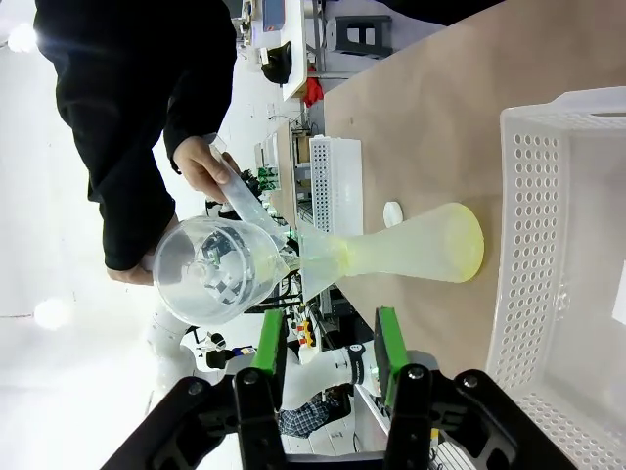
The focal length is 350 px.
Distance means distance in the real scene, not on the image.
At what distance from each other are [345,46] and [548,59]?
227.3 cm

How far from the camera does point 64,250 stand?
12.979ft

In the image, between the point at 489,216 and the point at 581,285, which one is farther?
the point at 489,216

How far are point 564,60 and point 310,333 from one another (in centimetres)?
213.9

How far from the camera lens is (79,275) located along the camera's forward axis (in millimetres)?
4079

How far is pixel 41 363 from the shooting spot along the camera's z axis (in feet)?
11.680

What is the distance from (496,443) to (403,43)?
250.2 cm

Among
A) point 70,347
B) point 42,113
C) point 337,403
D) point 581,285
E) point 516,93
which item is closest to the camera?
point 581,285

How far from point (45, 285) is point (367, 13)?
16.837ft

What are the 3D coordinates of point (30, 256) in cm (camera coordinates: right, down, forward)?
(-397.9, 19.9, 378.5)

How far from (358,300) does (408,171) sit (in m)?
0.433

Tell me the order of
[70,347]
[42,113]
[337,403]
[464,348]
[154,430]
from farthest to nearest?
[70,347] > [42,113] > [337,403] > [464,348] > [154,430]

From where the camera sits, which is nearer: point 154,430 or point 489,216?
point 154,430

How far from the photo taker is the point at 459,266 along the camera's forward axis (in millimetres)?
400

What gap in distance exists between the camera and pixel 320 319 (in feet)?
7.285

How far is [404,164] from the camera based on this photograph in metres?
0.583

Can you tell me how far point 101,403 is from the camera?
10.935ft

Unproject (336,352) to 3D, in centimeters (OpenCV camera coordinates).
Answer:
(6.5, 33.1, 101.2)

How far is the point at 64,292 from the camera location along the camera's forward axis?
13.214 feet

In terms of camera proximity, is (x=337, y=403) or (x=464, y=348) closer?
(x=464, y=348)

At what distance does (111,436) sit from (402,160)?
13.419 ft

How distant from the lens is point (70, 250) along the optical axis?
13.091 ft

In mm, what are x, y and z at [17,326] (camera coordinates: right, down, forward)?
(-4432, 1259, 3773)
